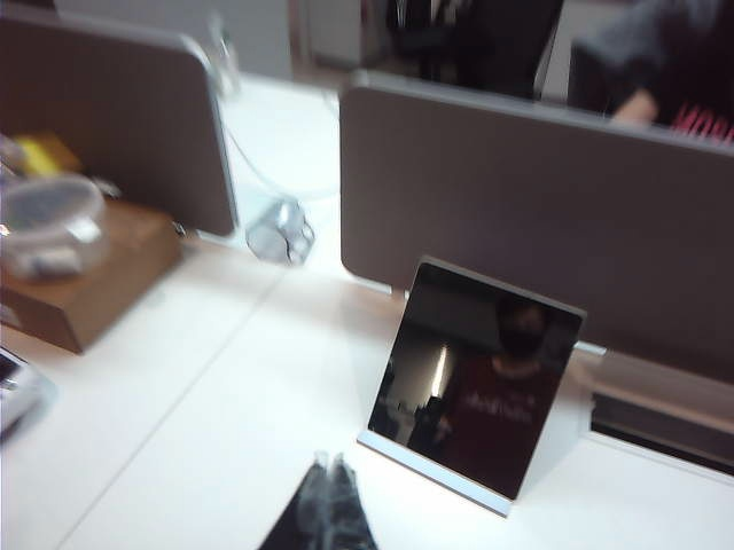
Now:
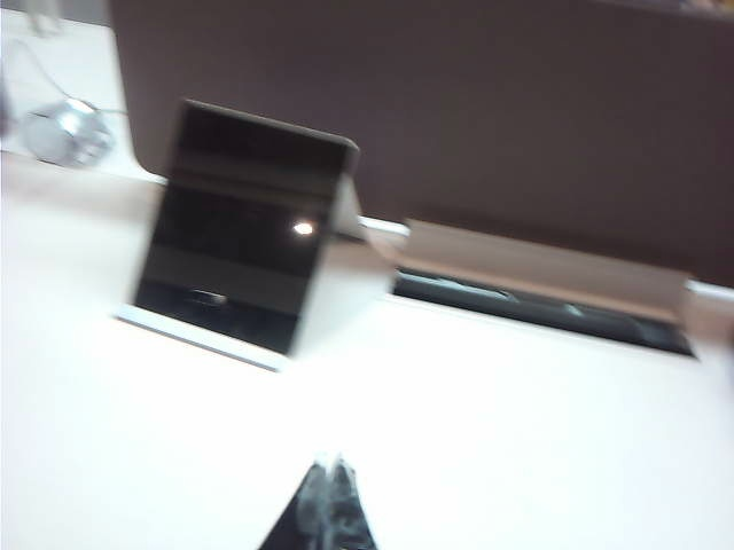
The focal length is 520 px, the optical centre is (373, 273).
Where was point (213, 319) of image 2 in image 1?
[445, 453]
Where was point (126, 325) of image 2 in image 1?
[369, 452]
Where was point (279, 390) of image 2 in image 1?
[512, 538]
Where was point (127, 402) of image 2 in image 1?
[388, 540]
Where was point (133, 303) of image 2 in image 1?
[373, 429]
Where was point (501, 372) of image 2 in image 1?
[718, 531]
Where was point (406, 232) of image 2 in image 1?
[602, 352]
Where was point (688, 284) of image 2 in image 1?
out of view
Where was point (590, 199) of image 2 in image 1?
out of view
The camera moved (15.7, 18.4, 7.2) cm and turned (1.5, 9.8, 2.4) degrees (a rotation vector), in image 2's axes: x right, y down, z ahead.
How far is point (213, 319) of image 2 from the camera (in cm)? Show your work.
Match in image 1: (445, 453)
Lens distortion: small
Corrected for the turn = (445, 453) rotated by (-1.5, -9.8, -2.4) degrees = (364, 465)
Parallax in x = 364 - 213 = 151 px
Pixels from centre = 364 - 373 = -9 px
Depth = (focal length * move right - pixels from centre * move ahead) / parallax = (520 * 15.7 - (-9) * 7.2) / 151 = (8164 - (-64.8)) / 151 = 8228.8 / 151 = 54.5 cm
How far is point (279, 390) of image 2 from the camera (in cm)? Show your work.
Match in image 1: (512, 538)
Lens distortion: small
Corrected for the turn = (512, 538) rotated by (-1.5, -9.8, -2.4) degrees = (432, 542)
Parallax in x = 432 - 279 = 153 px
Pixels from centre = 432 - 373 = 59 px
Depth = (focal length * move right - pixels from centre * move ahead) / parallax = (520 * 15.7 - 59 * 7.2) / 153 = (8164 - 424.8) / 153 = 7739.2 / 153 = 50.6 cm
